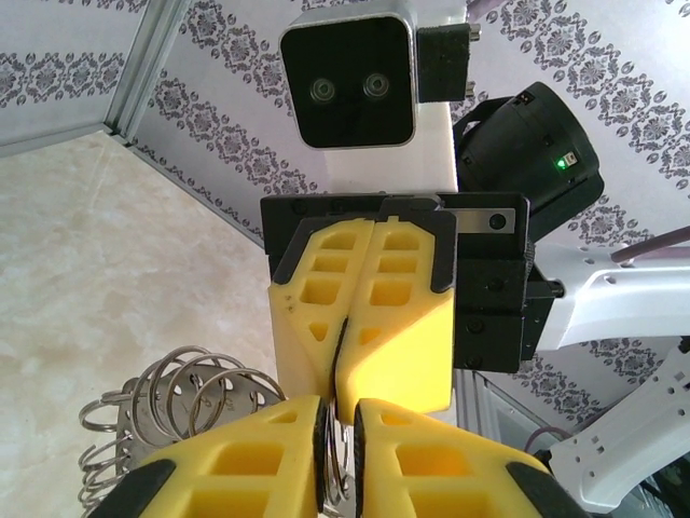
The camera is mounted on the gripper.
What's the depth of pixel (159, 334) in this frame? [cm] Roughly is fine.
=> 45 cm
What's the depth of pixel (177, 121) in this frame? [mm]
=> 707 mm
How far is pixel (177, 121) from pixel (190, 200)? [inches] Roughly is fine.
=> 6 in
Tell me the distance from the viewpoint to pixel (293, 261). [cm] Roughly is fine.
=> 13 cm
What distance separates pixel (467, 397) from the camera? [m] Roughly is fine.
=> 0.73 m
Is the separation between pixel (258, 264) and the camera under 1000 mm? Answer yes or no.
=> yes
